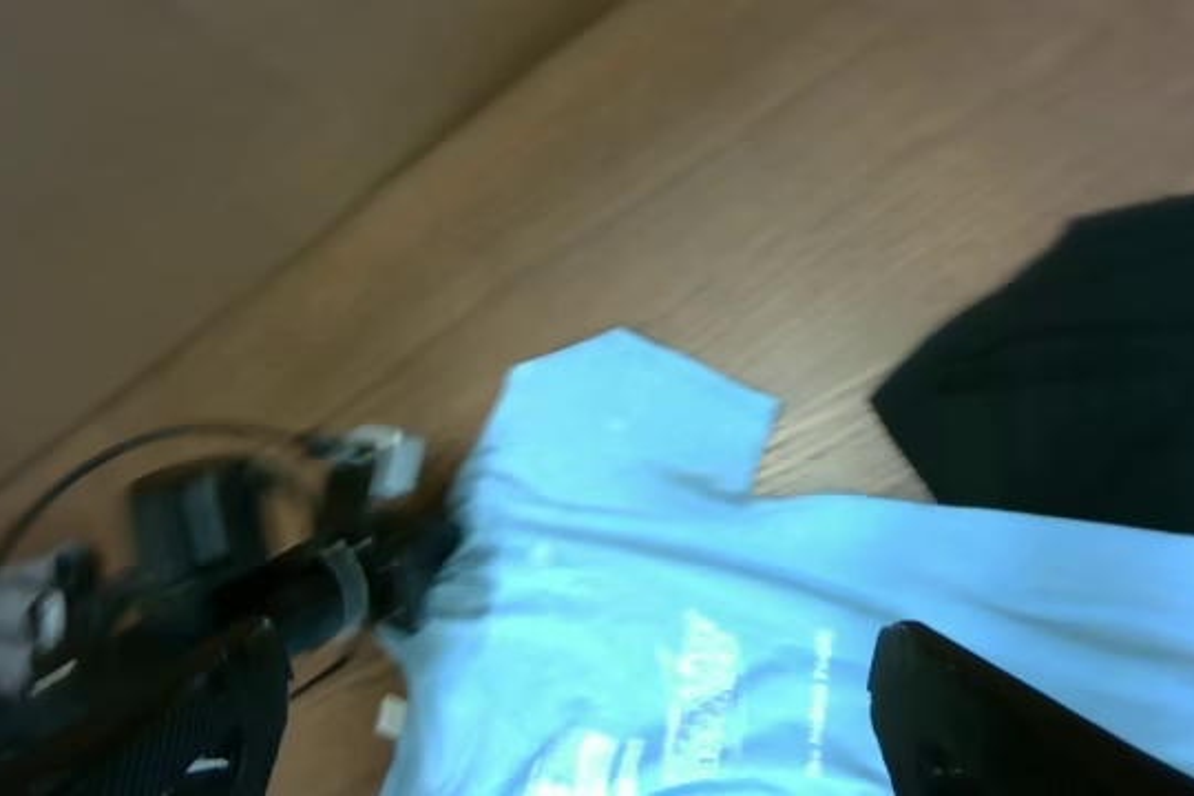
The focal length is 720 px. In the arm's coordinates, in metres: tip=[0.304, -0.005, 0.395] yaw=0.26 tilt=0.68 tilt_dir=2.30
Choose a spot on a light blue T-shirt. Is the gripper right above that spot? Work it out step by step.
Light blue T-shirt: at (635, 662)
Going straight down, the gripper lands at: (793, 547)
Gap right in the image ≈ -0.109 m
Gap up in the image ≈ -0.081 m
Image right, in the arm's axes = (cos(yaw), sin(yaw)) = (cos(0.26), sin(0.26)) = (0.966, 0.257)
Image up, in the arm's axes = (-sin(yaw), cos(yaw)) = (-0.257, 0.966)
Move = gap right · image right + gap up · image up = -0.109 · (0.966, 0.257) + (-0.081) · (-0.257, 0.966) = (-0.084, -0.106) m
New position = tip + move = (0.304, -0.005) + (-0.084, -0.106) = (0.220, -0.111) m
Length of the move = √((-0.084)² + (-0.106)²) = 0.135 m
Lined up (within 0.02 m)? 0.135 ≥ 0.02, so no
